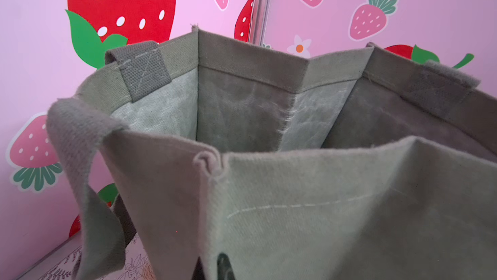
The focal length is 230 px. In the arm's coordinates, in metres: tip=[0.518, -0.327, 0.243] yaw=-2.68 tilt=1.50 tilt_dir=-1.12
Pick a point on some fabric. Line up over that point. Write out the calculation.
Fabric: pixel (393, 232)
Spot straight below the gripper: (216, 261)
Offset right in the picture ~ 0.089 m
Offset up in the picture ~ 0.017 m
Picture right, in the arm's axes = (cos(yaw), sin(yaw)) = (cos(-2.68), sin(-2.68)) = (-0.895, -0.445)
Picture up, in the arm's axes = (-sin(yaw), cos(yaw)) = (0.445, -0.895)
Move = offset right * picture right + offset up * picture up = 0.089 * (-0.895, -0.445) + 0.017 * (0.445, -0.895) = (-0.072, -0.055) m
New position = tip + move = (0.518, -0.327) + (-0.072, -0.055) = (0.446, -0.382) m
Length of the move = sqrt((-0.072)**2 + (-0.055)**2) = 0.091 m
Lined up before moving (within 0.02 m)? 0.091 >= 0.02, so no
